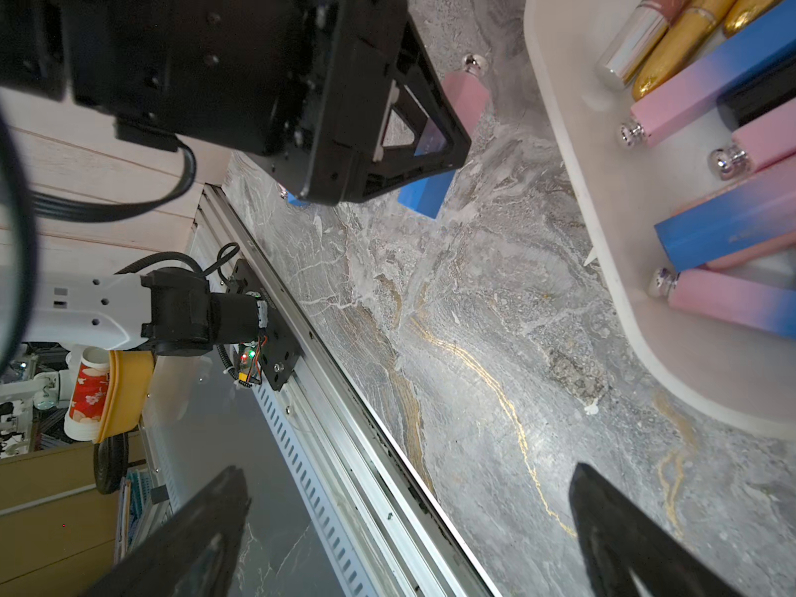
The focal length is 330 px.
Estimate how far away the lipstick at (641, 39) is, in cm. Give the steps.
Actual size ≈ 2.2 cm
Edges: (623, 26), (653, 48)
Apparent size = sqrt((653 - 623)^2 + (48 - 26)^2) = 37 px
Distance from the camera = focal length * actual size / apparent size = 330 * 2.2 / 37 = 19.6 cm
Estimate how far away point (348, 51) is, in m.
0.096
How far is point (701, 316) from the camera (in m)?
0.172
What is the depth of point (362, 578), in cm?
32.5
